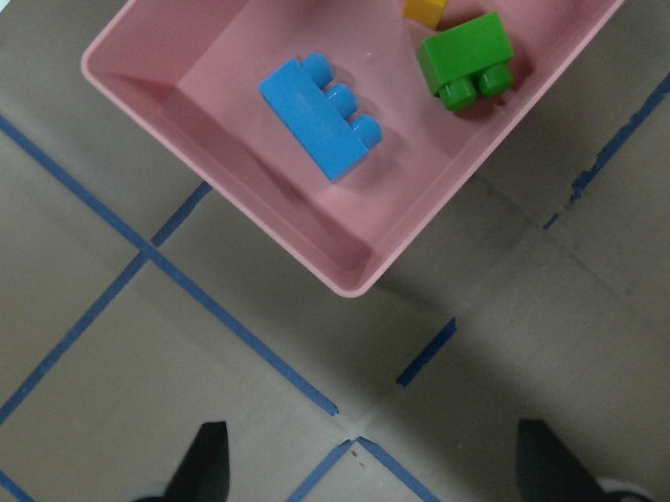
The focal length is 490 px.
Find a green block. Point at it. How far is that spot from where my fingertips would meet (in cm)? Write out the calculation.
Where the fingertips would meet: at (375, 426), depth ≈ 16.0 cm
Green block: at (464, 60), depth ≈ 37.5 cm
Ahead = object depth − fingertip depth = 37.5 − 16.0 = 21.5 cm
Right of the fingertips ≈ 8.5 cm
Down from the fingertips ≈ -20.7 cm
Straight-line distance = √(ahead² + right² + down²) = √(21.5² + 8.5² + (-20.7)²) = 31.0 cm
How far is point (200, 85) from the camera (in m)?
0.41
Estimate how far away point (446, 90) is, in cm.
38.2
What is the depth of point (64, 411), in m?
0.42
